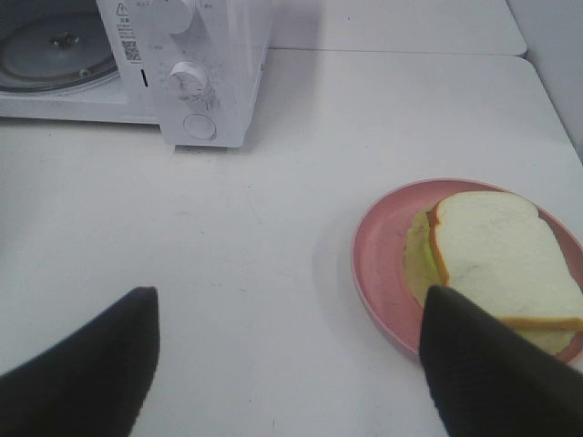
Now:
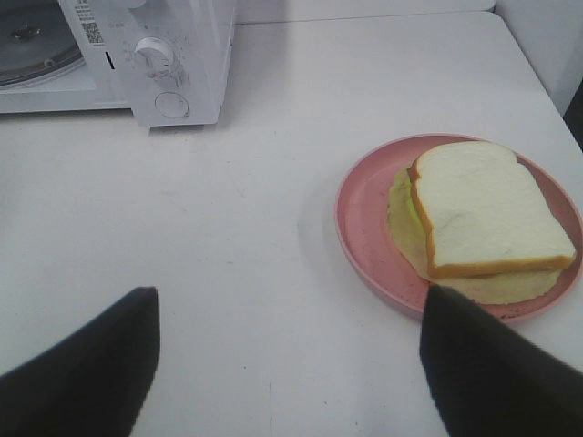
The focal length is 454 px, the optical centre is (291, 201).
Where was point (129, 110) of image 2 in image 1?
[157, 126]
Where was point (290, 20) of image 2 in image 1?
[322, 48]
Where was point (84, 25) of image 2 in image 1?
[123, 42]
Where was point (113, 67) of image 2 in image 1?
[147, 85]
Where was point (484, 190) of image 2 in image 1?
[503, 243]
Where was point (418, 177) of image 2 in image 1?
[438, 222]
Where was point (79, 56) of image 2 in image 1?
[114, 69]
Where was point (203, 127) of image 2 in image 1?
[227, 149]
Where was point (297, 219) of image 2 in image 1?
[312, 252]
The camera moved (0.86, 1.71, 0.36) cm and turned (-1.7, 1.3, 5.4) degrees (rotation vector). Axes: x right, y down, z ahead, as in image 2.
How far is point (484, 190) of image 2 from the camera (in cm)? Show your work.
Match in image 1: (503, 243)
Lens distortion: small
With the camera's turn undone = (503, 243) rotated by (1.7, -1.3, -5.4) degrees = (493, 210)
Disparity in y = 210 - 190 = 20 px
Pixels from centre = 210 - 201 = 9 px
Depth = (focal length * move down - pixels from centre * move ahead) / disparity = (454 * 1.71 - 9 * 0.36) / 20 = (776.34 - 3.24) / 20 = 773.1 / 20 = 38.7 cm
